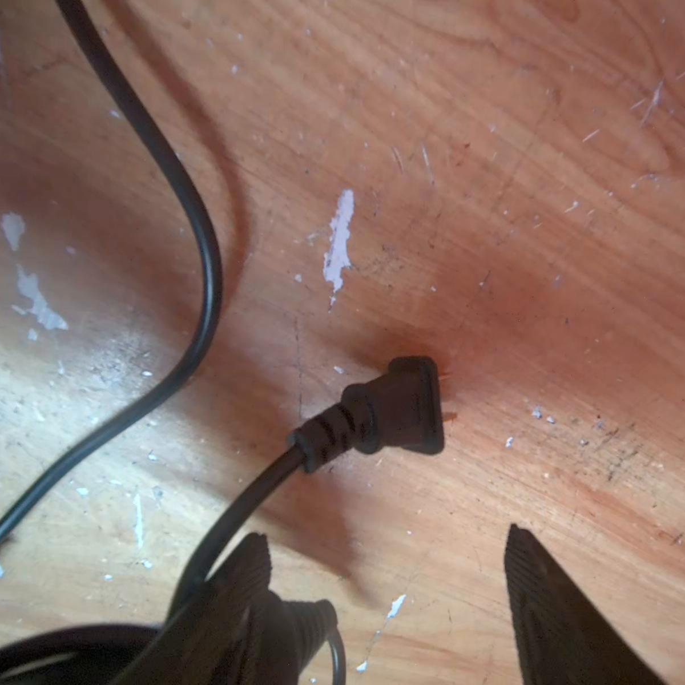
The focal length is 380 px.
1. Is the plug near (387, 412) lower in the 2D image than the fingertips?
no
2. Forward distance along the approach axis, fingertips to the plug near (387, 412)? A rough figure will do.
3 centimeters
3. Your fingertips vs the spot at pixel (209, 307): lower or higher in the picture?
lower
